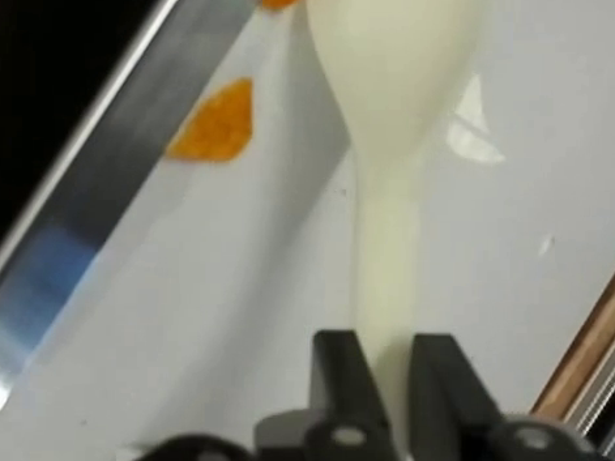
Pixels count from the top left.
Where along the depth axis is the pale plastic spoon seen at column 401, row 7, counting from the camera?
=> 20.1 centimetres.
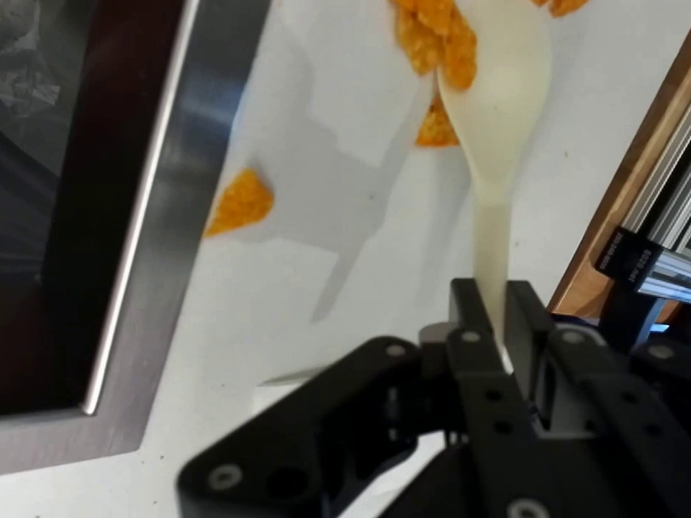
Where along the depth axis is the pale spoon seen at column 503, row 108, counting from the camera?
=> 17.0 centimetres.
